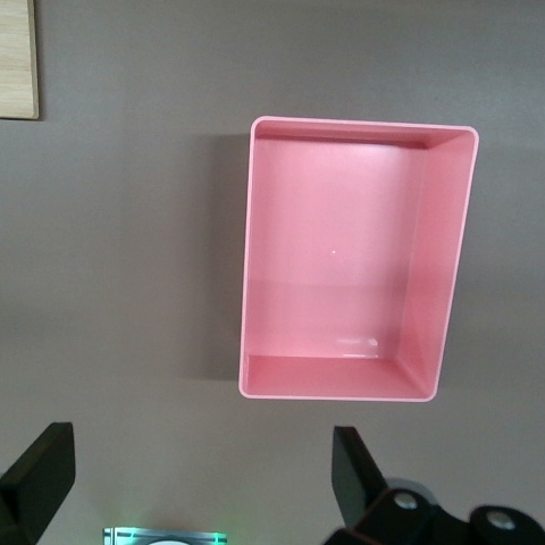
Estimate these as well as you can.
- end effector tip to the bin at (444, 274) distance (cm): 43.6
